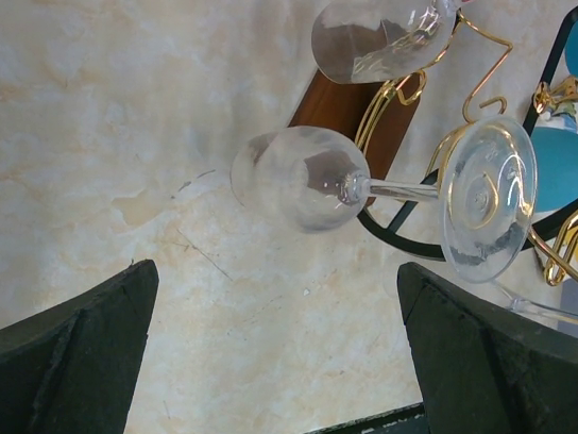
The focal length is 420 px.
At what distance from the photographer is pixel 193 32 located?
1.187ft

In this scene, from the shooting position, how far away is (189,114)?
1.200 ft

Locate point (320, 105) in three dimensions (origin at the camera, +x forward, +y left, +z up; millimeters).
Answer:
(429, -32, 114)

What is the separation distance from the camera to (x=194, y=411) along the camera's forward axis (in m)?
0.391

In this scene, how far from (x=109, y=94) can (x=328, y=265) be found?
0.279m

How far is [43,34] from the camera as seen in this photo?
0.299 m

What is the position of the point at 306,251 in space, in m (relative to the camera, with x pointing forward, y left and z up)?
(0.448, -0.018, -0.037)

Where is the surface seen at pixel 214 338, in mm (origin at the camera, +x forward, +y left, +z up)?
(396, 72, -117)

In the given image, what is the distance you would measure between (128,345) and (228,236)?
0.910 feet

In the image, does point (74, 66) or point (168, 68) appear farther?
point (168, 68)

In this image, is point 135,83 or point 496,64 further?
point 496,64

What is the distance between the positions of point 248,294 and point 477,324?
1.103 ft

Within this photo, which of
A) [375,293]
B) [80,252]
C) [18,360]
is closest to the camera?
[18,360]

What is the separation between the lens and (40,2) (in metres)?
0.297

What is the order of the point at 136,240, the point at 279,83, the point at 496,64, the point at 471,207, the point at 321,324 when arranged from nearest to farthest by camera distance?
1. the point at 471,207
2. the point at 136,240
3. the point at 279,83
4. the point at 321,324
5. the point at 496,64

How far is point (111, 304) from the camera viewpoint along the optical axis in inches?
4.26

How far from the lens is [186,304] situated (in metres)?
0.378

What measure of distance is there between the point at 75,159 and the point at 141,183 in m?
0.054

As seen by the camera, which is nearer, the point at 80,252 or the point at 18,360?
the point at 18,360

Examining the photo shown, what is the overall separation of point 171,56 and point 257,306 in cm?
24.8

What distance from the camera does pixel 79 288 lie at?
1.073 ft

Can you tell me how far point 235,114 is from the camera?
390 mm

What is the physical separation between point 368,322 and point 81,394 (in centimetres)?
44.9
